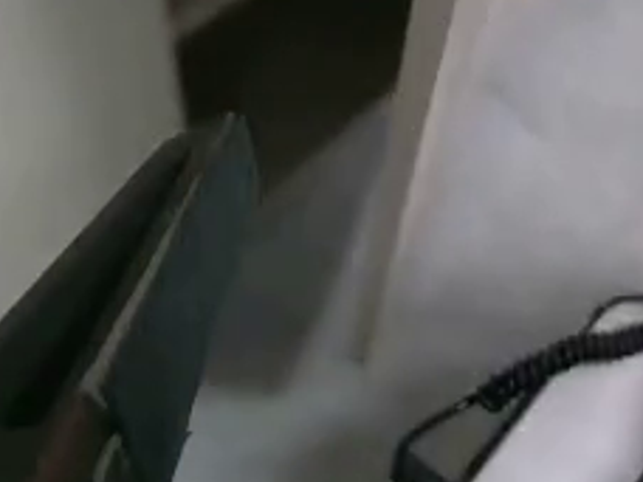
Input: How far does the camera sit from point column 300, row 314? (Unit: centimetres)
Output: 88.8 cm
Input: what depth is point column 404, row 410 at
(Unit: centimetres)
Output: 85.9 cm
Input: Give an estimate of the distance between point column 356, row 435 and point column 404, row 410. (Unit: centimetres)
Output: 4.9 cm
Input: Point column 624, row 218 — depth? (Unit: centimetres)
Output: 93.3 cm
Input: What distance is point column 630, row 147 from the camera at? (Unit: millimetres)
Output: 964 mm
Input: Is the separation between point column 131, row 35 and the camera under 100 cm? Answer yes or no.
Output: Yes
